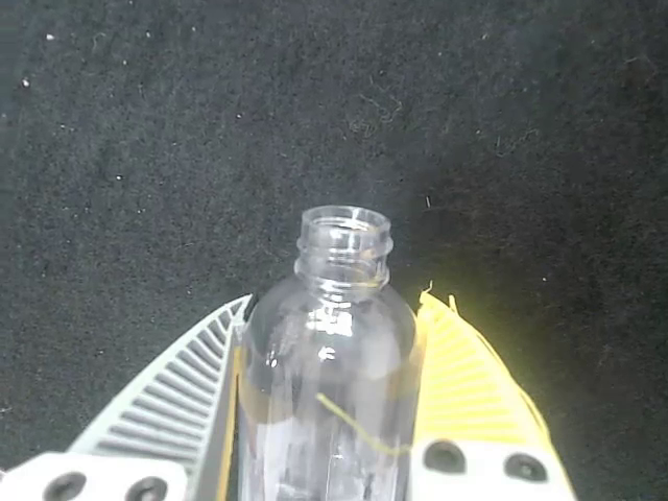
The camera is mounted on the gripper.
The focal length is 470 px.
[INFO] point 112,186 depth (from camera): 15.6cm.
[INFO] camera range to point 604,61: 12.9cm.
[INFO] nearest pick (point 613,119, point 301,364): Point 301,364.
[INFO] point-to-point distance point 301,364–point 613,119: 11.0cm.
